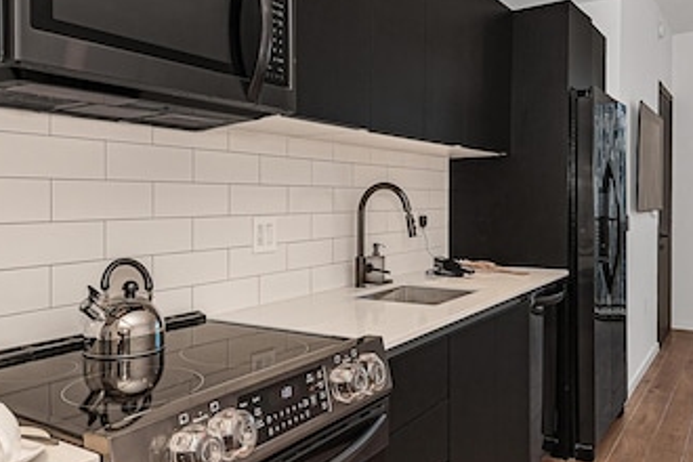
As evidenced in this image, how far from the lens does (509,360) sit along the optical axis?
2451mm

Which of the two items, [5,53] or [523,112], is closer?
[5,53]

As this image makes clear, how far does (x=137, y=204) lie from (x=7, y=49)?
2.40 ft

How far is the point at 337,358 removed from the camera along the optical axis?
144 cm

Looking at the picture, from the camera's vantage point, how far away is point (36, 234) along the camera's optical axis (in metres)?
1.53

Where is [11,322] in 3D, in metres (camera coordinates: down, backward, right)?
(0.20, -1.48, -0.74)

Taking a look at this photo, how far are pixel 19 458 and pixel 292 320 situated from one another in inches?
41.5

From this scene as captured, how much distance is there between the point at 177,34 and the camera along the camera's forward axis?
134 cm

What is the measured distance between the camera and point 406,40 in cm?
232

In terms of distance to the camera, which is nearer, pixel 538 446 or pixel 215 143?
pixel 215 143

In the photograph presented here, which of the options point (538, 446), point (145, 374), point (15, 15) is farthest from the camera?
point (538, 446)

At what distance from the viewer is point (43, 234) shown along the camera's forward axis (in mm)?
1540

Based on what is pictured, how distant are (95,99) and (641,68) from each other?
4147mm

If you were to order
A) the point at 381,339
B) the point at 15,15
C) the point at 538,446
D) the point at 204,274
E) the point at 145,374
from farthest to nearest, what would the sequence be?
the point at 538,446, the point at 204,274, the point at 381,339, the point at 145,374, the point at 15,15

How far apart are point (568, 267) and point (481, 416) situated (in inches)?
45.4

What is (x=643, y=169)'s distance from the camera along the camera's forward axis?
428 centimetres

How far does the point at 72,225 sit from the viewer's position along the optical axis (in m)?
1.61

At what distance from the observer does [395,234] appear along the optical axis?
118 inches

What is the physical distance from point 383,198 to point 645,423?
2086mm

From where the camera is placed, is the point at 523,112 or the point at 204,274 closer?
the point at 204,274

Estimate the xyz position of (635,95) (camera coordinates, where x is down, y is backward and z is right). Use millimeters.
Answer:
(-911, -4233, 1944)

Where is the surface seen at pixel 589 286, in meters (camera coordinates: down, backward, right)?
(0.27, -3.12, 1.19)

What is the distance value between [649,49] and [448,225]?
8.44ft
